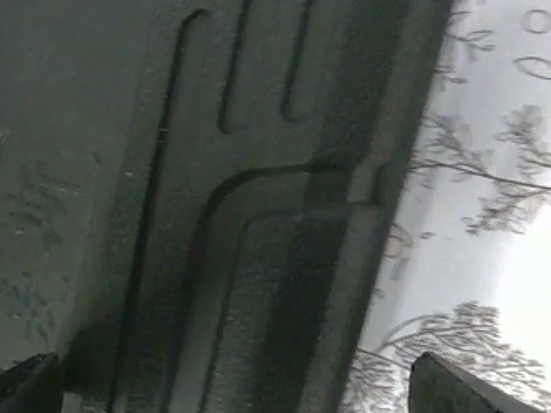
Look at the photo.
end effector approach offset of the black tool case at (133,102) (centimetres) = 3
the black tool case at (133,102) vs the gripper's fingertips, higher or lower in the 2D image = higher
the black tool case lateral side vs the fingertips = left
